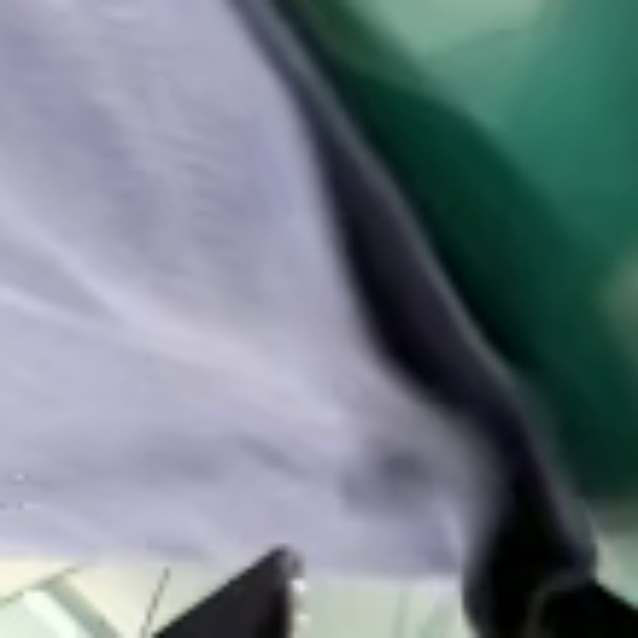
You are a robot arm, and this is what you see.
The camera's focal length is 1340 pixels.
Say which is nearer to the lens: point (570, 436) or point (424, 20).

Point (424, 20)

Identify whichever of point (500, 114) and point (588, 406) lies farther from the camera.

Point (588, 406)

Could you estimate how far point (635, 447) is from the camera?

14.5 cm

Tell me how far into the scene point (248, 38) sits, measured from the camera.

12.6 cm

How far is point (506, 301) from where the picture was taken?

13.7 cm

Distance, point (424, 20) to point (248, 38)?

1.8 cm

